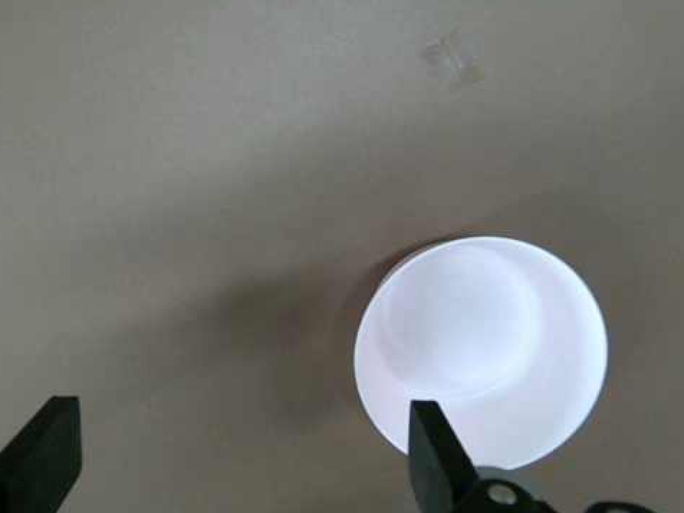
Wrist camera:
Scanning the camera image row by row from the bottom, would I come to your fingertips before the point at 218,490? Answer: No.
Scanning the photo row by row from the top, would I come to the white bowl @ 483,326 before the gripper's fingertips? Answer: Yes.
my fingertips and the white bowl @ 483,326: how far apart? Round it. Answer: 7 inches.
